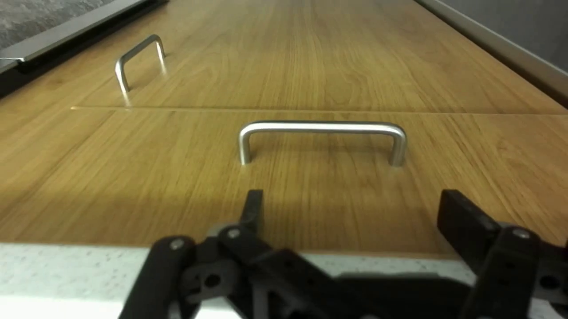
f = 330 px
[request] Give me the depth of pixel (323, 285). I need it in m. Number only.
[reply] 0.083
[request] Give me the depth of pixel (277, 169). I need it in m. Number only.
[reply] 0.230
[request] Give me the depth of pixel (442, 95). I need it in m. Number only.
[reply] 0.323
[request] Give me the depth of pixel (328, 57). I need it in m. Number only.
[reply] 0.413
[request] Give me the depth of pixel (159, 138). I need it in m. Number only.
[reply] 0.264
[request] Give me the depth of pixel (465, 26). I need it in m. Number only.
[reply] 0.493
